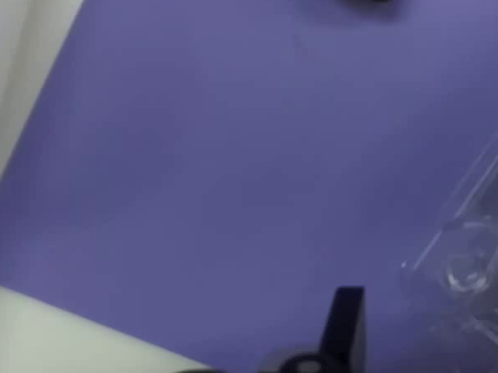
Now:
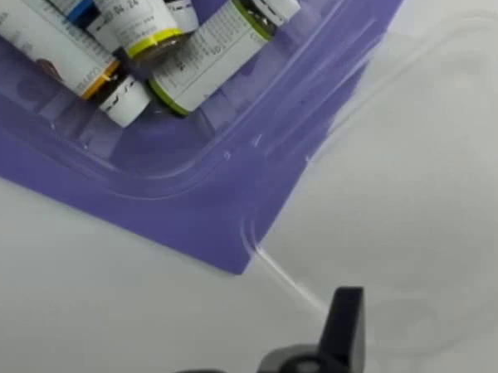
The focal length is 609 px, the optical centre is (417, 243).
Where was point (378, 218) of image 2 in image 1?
out of view
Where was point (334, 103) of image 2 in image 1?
out of view
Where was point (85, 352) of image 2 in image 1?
out of view
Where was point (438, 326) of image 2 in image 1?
out of view
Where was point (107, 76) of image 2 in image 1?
out of view
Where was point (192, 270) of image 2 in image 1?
out of view
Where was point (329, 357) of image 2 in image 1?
on the gripper
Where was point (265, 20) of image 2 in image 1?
out of view
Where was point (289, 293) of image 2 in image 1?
out of view
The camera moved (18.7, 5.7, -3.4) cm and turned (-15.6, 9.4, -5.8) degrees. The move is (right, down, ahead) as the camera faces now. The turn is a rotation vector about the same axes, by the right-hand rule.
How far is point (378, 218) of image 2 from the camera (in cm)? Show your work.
Same point in image 1: out of view, so can't triangulate
Depth ≈ 36.3 cm
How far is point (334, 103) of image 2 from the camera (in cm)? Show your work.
Same point in image 1: out of view, so can't triangulate
Depth ≈ 32.5 cm
